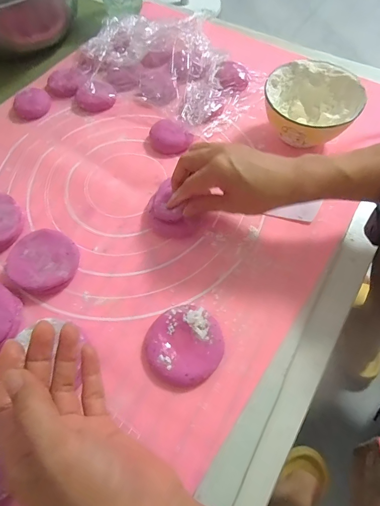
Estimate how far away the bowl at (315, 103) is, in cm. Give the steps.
Edges: (264, 100), (367, 100)
True size ≈ 12.8 cm
Size in the image = 367 - 264 = 103 px
Focal length ≈ 330 px
Depth = focal length × true size / size in the image = 330 × 12.8 / 103 = 41.0 cm
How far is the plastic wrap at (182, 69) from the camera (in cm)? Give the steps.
Edges: (80, 47), (246, 138)
True size ≈ 28.1 cm
Size in the image = √((246 - 80)² + (138 - 47)²) = 189 px
Depth = focal length × true size / size in the image = 330 × 28.1 / 189 = 49.1 cm
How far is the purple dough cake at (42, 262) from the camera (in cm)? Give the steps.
Edges: (5, 262), (79, 262)
True size ≈ 8.0 cm
Size in the image = 79 - 5 = 74 px
Depth = focal length × true size / size in the image = 330 × 8.0 / 74 = 35.7 cm
